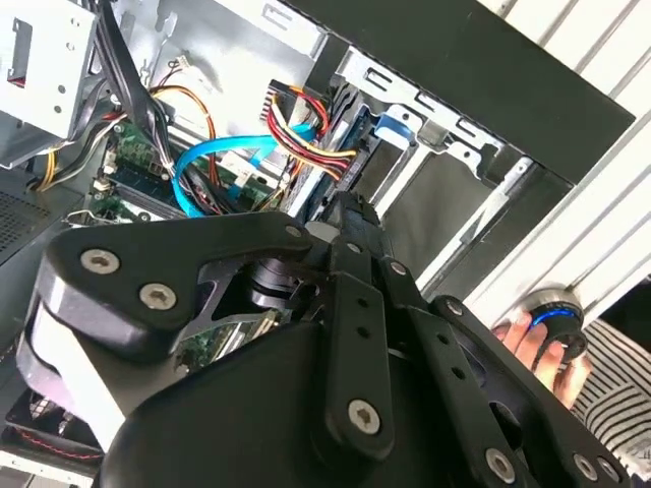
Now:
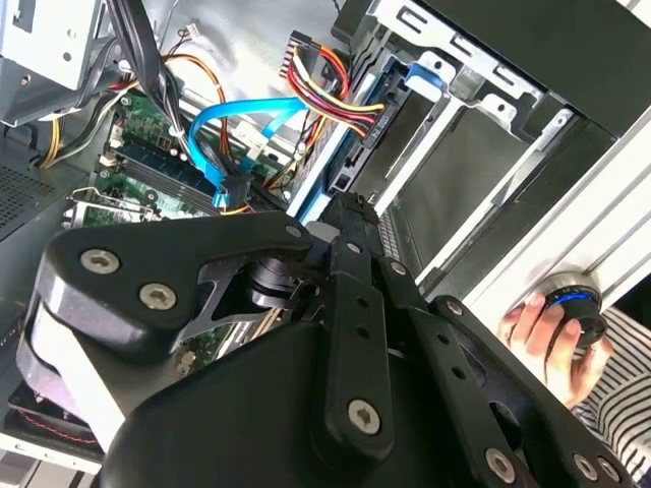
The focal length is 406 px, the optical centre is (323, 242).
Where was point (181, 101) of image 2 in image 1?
[173, 128]
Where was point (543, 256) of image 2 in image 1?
[525, 275]
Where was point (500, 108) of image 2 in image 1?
[466, 154]
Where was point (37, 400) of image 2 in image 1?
[33, 416]
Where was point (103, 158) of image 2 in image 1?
[97, 182]
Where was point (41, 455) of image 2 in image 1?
[36, 471]
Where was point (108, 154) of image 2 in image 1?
[101, 179]
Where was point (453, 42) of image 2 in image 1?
[417, 99]
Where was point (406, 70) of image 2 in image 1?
[377, 119]
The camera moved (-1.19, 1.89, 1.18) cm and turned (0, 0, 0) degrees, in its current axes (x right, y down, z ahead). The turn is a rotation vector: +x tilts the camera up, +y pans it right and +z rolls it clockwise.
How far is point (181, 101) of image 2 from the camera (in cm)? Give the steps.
In image 1: (173, 128)
Lens distortion: small
With the camera's turn undone = (173, 128) rotated by (0, 0, 0) degrees = (173, 128)
Disparity in y = 128 - 101 = 27 px
Pixels from centre = 128 - 242 = -114 px
Depth = (focal length * move down - pixels from centre * move ahead) / disparity = (406 * 1.89 - (-114) * 1.18) / 27 = (767.34 - (-134.52)) / 27 = 901.86 / 27 = 33.4 cm
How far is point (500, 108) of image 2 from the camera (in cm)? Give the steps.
In image 1: (466, 154)
Lens distortion: small
With the camera's turn undone = (466, 154) rotated by (0, 0, 0) degrees = (466, 154)
Disparity in y = 154 - 108 = 46 px
Pixels from centre = 154 - 242 = -88 px
Depth = (focal length * move down - pixels from centre * move ahead) / disparity = (406 * 1.89 - (-88) * 1.18) / 46 = (767.34 - (-103.84)) / 46 = 871.18 / 46 = 18.9 cm
